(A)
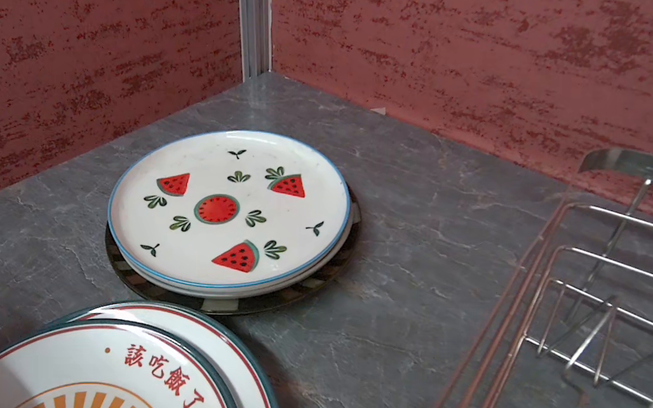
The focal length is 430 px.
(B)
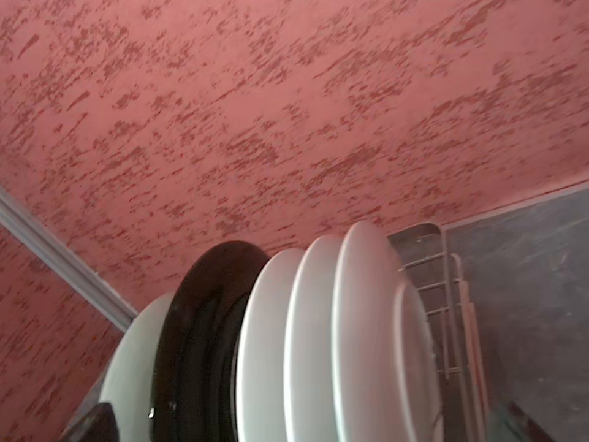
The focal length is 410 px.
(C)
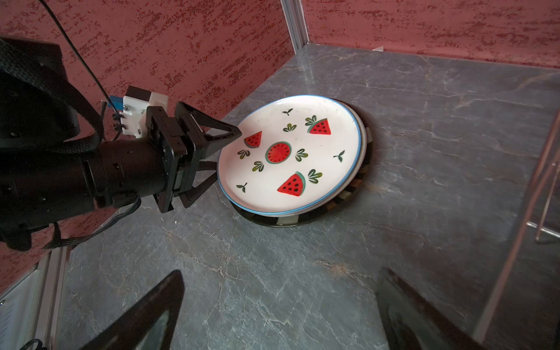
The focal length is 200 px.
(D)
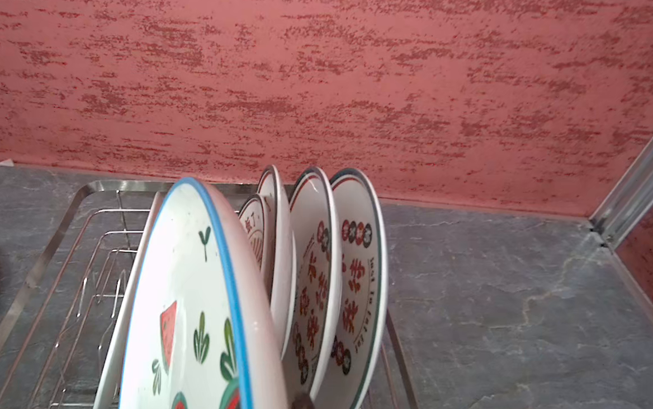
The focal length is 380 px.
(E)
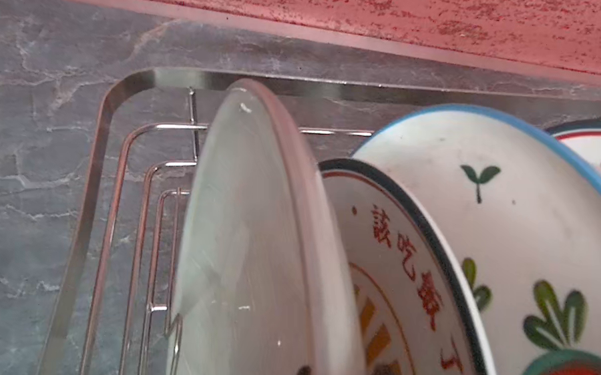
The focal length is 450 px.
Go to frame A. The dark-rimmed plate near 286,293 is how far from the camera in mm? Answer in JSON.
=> {"value_mm": 306}
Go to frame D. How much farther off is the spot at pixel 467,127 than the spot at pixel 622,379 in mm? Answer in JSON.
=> {"value_mm": 111}
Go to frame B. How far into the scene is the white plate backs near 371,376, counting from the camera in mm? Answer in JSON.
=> {"value_mm": 221}
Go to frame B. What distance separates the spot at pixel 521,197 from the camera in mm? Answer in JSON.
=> {"value_mm": 499}
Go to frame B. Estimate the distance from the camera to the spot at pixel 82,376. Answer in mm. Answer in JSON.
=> {"value_mm": 871}
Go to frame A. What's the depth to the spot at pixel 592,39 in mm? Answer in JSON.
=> {"value_mm": 459}
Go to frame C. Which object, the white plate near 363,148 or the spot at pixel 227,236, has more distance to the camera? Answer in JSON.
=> {"value": "spot at pixel 227,236"}
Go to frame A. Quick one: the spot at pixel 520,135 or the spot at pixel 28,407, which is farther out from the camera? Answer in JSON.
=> {"value": "spot at pixel 520,135"}
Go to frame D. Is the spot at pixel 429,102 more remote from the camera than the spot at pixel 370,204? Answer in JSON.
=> {"value": true}
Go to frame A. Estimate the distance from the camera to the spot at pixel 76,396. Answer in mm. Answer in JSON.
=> {"value_mm": 220}
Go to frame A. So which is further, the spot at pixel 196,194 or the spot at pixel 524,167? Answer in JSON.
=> {"value": "spot at pixel 524,167"}
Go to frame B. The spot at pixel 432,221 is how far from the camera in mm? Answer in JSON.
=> {"value_mm": 560}
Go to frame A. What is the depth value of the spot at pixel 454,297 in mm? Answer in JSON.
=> {"value_mm": 356}
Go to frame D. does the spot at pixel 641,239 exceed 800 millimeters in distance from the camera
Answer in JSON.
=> {"value": false}
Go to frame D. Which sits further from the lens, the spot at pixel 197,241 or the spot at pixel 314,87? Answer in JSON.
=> {"value": "spot at pixel 314,87"}
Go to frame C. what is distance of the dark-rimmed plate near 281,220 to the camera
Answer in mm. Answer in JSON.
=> {"value_mm": 233}
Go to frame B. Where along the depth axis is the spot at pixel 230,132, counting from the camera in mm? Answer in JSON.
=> {"value_mm": 553}
